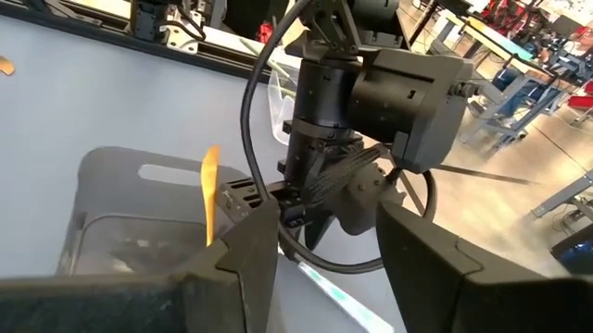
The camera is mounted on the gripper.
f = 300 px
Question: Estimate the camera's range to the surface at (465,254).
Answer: About 67 mm.

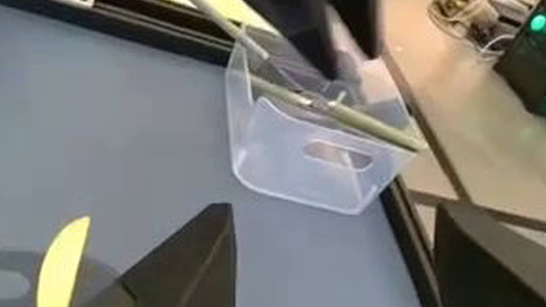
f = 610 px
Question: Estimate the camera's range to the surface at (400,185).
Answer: About 548 mm.

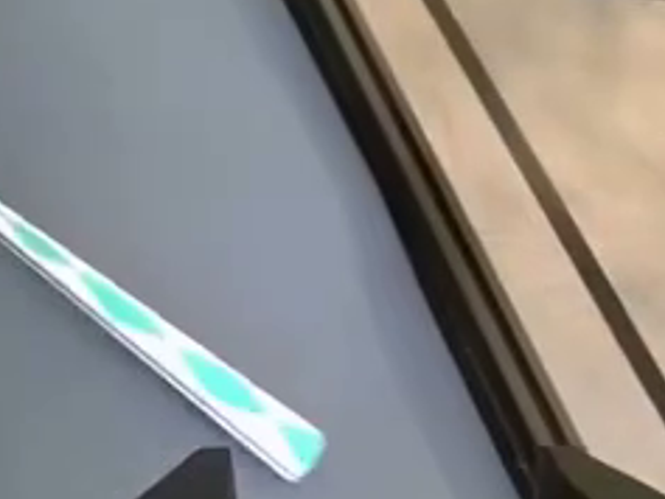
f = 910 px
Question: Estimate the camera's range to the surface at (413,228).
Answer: About 338 mm.

